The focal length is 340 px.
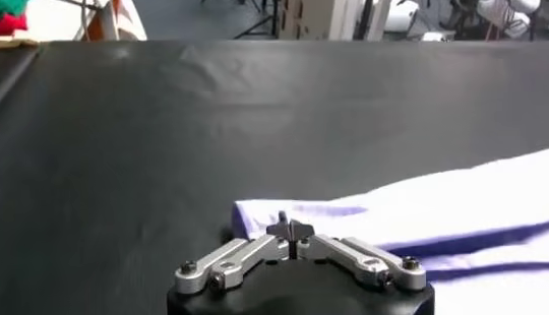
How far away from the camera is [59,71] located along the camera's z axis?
18.11 inches

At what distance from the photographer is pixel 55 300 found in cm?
23.8

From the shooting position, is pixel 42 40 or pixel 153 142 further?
pixel 42 40

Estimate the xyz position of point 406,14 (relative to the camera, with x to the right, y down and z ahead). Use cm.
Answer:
(111.9, -121.3, 278.9)

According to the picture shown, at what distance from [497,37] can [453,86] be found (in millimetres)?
1923

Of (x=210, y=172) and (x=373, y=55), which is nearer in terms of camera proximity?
(x=210, y=172)

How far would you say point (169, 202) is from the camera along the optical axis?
1.019ft

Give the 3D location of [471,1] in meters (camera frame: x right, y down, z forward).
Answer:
(1.164, -0.921, 1.929)

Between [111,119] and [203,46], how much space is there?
0.226 m

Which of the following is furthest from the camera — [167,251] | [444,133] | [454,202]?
[444,133]

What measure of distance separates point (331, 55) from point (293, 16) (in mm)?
1295

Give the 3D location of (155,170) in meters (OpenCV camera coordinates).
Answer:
(-0.121, 0.013, 0.339)

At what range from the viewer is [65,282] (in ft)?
0.812

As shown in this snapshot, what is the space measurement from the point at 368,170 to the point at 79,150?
1.014 ft

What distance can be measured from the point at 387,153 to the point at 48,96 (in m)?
0.425

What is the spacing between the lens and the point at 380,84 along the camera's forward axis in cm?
51.3

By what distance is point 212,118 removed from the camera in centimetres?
41.2

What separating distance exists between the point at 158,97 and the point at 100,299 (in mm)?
267

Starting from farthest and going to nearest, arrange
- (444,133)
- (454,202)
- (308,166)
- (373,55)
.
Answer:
(373,55)
(444,133)
(308,166)
(454,202)

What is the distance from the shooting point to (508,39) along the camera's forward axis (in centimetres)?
207.8

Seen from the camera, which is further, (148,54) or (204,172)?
(148,54)

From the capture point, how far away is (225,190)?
328 mm

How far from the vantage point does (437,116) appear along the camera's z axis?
46.1cm
